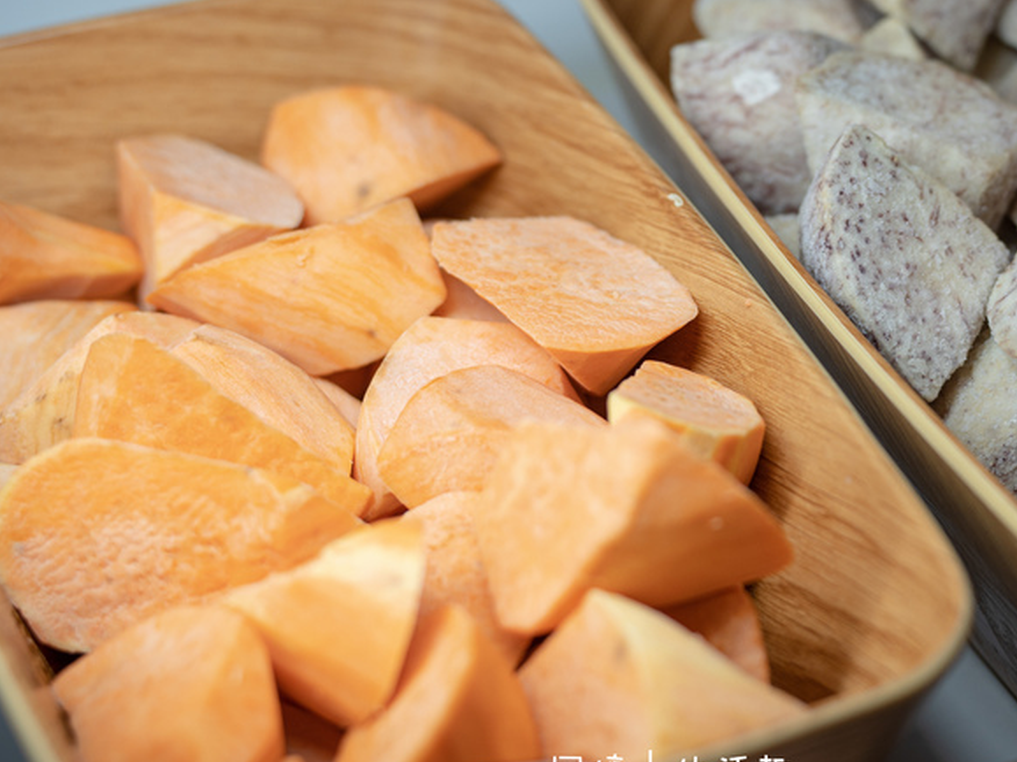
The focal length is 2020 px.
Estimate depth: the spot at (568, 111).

18.7 in

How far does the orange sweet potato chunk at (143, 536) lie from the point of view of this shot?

14.7 in

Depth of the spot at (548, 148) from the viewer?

18.9 in

